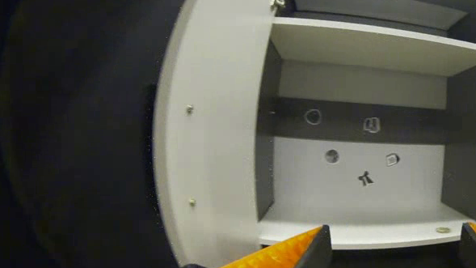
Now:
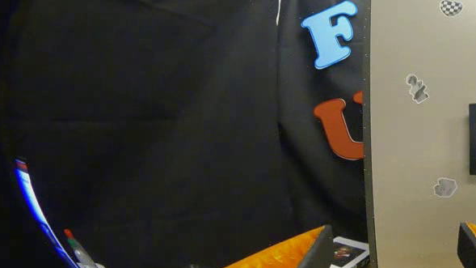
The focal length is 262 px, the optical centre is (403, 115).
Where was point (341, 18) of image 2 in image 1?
hidden
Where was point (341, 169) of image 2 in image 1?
hidden
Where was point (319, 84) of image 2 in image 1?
hidden
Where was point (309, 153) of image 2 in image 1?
hidden
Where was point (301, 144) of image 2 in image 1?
hidden
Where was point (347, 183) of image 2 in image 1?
hidden
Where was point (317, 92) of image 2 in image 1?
hidden
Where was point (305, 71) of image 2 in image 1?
hidden
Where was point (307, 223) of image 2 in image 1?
hidden
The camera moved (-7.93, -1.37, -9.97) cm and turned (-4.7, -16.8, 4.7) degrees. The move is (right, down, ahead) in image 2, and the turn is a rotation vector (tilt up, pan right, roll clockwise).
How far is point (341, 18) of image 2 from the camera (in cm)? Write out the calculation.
Same point in image 1: hidden, so can't triangulate
Depth by eye ≈ 105.7 cm
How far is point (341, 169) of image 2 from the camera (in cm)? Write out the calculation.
Same point in image 1: hidden, so can't triangulate
Depth by eye ≈ 111.5 cm
